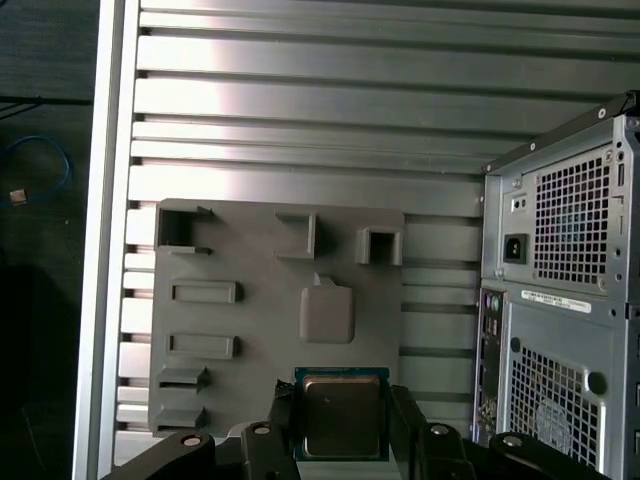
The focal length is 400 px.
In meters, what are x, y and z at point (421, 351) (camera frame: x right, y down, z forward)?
(0.091, 0.096, 0.356)

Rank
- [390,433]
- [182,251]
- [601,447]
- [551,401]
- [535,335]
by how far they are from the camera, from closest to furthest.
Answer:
[390,433], [601,447], [551,401], [535,335], [182,251]

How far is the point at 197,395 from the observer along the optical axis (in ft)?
1.14

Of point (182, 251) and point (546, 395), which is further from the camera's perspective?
point (182, 251)

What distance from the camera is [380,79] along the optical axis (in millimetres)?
360

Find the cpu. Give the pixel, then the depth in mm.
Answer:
(342,415), 150 mm

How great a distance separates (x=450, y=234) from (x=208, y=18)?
29.7cm

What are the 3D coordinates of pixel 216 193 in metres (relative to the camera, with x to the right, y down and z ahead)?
(-0.094, -0.046, 0.356)

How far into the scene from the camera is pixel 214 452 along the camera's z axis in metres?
0.10

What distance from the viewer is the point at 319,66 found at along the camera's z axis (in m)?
0.36

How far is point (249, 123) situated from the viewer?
0.36m

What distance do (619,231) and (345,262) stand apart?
20.3 cm

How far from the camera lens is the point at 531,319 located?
0.27m

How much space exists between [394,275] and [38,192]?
1301 mm

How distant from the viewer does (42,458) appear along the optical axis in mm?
1206

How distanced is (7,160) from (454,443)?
1545 mm

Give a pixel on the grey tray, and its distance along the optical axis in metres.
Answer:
[250,339], 0.348 metres

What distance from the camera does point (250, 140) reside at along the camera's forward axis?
0.36 metres

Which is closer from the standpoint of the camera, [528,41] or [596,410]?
[596,410]
